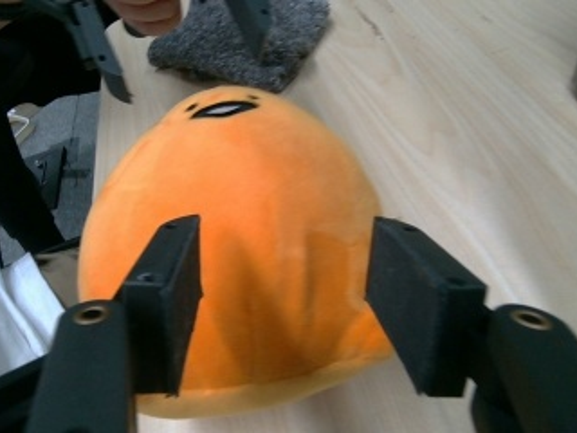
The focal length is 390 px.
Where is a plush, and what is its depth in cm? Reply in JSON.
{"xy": [240, 163], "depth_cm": 13.5}
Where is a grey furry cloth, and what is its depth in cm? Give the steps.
Position in the image: (202, 49)
Opposite edges: (150, 46), (314, 46)
Size in pixels = 314 - 150 = 164 px
Physical size ≈ 15.3 cm
Distance from the camera = focal length · physical size / size in pixels = 390 · 15.3 / 164 = 36.4 cm
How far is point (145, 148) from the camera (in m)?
0.16
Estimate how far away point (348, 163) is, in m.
0.16
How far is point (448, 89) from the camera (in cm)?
28.5
